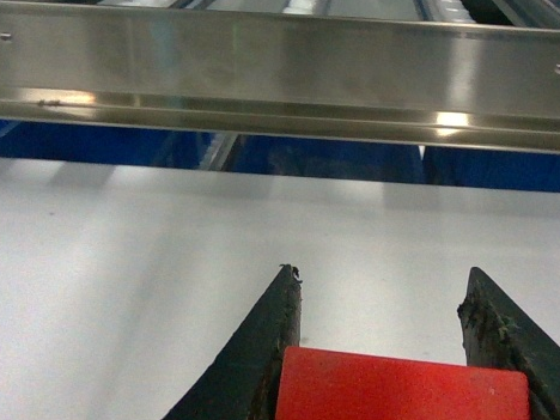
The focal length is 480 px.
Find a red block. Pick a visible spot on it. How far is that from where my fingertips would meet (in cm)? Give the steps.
Where the fingertips would meet: at (379, 284), depth ≈ 10.1 cm
Red block: at (344, 403), depth ≈ 6.5 cm
Ahead = object depth - fingertip depth = 6.5 - 10.1 = -3.6 cm
Right of the fingertips ≈ -0.8 cm
Down from the fingertips ≈ 0.8 cm
Straight-line distance = sqrt(ahead^2 + right^2 + down^2) = sqrt((-3.6)^2 + (-0.8)^2 + 0.8^2) = 3.8 cm
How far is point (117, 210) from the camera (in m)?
0.440
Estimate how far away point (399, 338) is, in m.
0.354
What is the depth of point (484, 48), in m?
0.338
